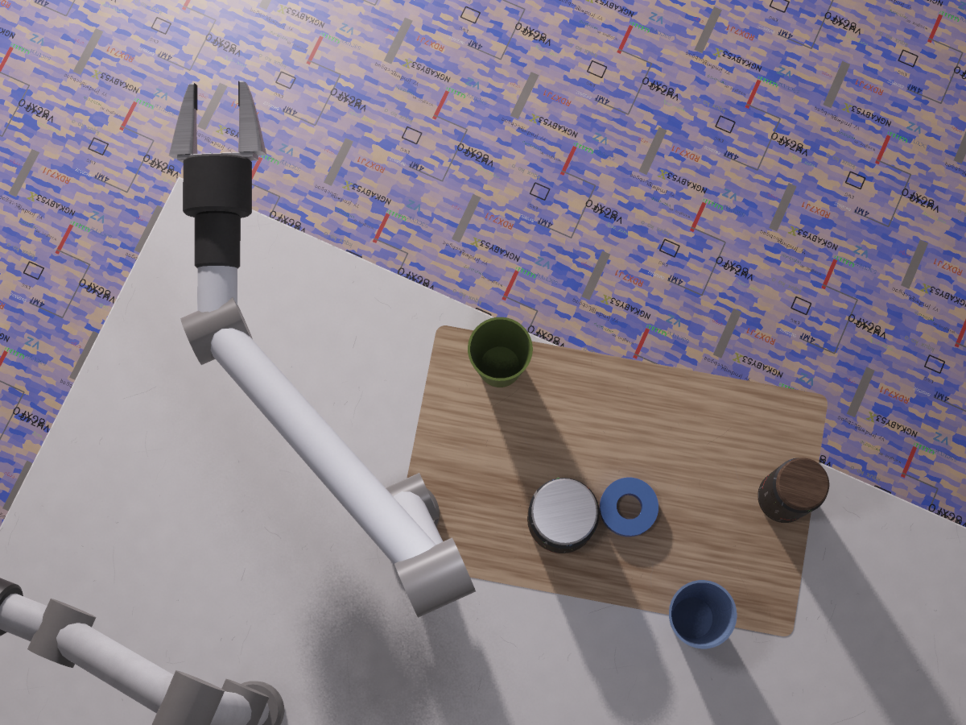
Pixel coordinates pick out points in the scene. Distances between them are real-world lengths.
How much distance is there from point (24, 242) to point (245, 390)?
1.22 m

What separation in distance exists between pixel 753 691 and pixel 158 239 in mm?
938

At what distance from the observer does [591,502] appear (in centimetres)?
201.6

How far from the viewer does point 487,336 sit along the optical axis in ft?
6.87

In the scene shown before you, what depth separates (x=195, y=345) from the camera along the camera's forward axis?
6.153 ft

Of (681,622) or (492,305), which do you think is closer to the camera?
(681,622)

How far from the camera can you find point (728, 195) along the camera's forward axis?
293.0 centimetres

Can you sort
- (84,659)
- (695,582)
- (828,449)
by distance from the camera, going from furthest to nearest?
(828,449) > (695,582) > (84,659)

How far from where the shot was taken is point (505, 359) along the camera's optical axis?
2.14 metres

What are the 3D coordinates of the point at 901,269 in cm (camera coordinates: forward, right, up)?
(290.4, 71.5, 15.9)

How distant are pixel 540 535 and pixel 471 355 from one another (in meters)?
0.23

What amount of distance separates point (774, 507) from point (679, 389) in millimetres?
204

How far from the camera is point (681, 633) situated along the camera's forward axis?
2077 millimetres

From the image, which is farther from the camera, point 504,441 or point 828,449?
point 828,449

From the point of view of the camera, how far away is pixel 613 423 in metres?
2.13

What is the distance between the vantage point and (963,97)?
2.96 meters

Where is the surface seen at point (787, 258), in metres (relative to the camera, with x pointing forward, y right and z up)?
(2.908, 0.522, 0.177)
